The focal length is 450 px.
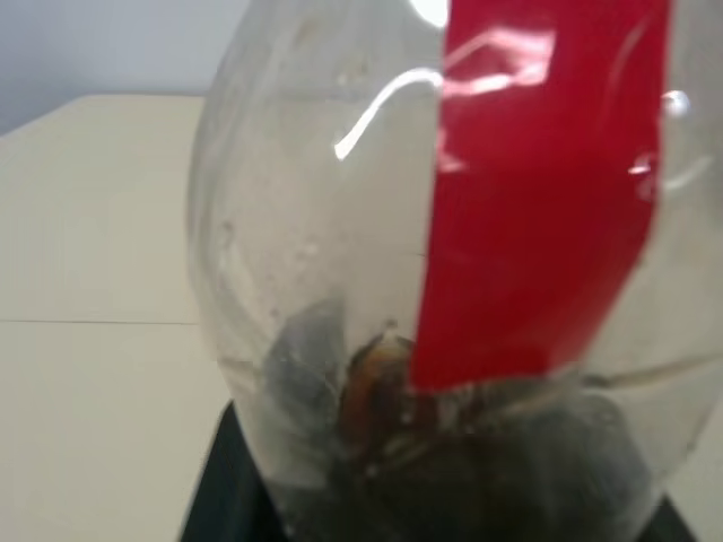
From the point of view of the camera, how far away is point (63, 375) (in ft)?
0.588

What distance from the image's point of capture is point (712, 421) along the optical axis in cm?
15.6

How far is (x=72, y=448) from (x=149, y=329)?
0.201 feet

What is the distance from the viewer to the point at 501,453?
0.081 meters

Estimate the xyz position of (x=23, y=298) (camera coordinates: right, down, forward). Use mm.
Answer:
(-170, 13, 222)

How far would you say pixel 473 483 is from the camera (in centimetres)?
6.8

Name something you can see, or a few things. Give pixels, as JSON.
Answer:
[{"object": "little dark brown drink", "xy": [384, 396]}]

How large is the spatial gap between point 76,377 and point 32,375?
0.019 meters

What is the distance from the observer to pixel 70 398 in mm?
170

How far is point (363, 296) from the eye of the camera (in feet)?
0.649

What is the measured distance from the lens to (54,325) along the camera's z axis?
20.5cm

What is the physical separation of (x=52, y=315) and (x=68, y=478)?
0.097 metres

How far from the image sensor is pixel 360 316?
0.189m

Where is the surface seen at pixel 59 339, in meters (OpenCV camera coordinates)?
(-0.134, 0.030, 0.197)
